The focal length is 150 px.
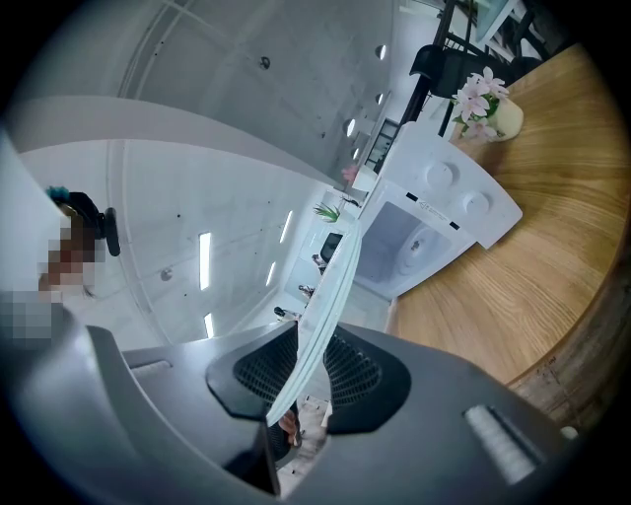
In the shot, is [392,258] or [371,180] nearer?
[371,180]

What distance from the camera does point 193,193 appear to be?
1973 millimetres

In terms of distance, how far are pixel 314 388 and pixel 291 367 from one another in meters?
0.356

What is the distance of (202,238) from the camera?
2.104m

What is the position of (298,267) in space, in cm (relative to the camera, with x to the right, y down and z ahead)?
(-67.4, 72.4, 583.8)

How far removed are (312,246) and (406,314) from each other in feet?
17.076

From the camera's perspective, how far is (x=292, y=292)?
6.102 m

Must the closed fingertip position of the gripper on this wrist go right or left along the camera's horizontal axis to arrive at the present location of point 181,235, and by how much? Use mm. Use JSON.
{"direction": "left", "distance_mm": 2364}

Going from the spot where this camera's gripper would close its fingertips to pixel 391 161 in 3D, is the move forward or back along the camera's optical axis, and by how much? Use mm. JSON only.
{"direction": "forward", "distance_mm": 79}

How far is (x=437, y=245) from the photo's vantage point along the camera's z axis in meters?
0.313

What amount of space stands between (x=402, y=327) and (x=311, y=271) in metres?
5.380

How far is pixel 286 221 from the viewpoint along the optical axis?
4768 millimetres

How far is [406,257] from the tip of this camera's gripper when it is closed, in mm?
470

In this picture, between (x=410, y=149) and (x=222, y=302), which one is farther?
(x=222, y=302)

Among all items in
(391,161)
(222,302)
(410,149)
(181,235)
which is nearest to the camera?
(410,149)

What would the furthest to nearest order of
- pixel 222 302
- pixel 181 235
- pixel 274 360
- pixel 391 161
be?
pixel 222 302 → pixel 181 235 → pixel 391 161 → pixel 274 360

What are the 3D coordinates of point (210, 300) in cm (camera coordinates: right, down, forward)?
(-289.2, 140.5, 349.8)

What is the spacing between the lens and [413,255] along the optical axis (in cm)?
41.8

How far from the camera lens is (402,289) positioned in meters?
0.404

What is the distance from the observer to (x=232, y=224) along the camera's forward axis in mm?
3071

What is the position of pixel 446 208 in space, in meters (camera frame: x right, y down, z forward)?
(0.208, -0.065, 0.187)

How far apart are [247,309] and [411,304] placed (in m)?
5.983

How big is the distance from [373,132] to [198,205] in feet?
19.295

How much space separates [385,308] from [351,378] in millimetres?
440

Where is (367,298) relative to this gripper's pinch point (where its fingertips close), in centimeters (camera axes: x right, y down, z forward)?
(17.6, 10.5, 34.8)

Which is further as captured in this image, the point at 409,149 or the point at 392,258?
the point at 392,258

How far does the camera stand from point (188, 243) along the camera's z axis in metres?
2.314
